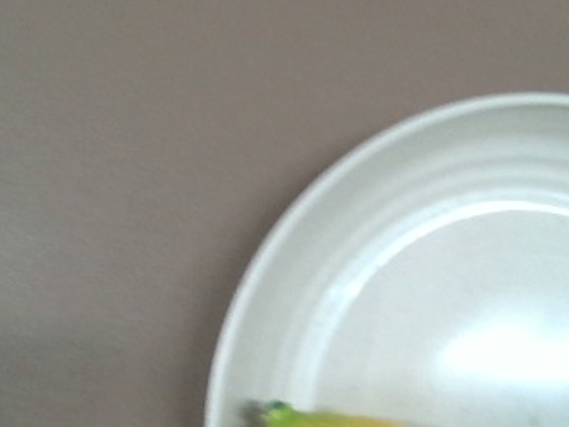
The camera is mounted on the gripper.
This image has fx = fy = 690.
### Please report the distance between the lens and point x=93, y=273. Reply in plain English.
About 20.8 centimetres.

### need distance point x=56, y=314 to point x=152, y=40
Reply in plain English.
Around 8.9 centimetres.

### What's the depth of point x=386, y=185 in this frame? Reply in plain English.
About 20.2 centimetres.

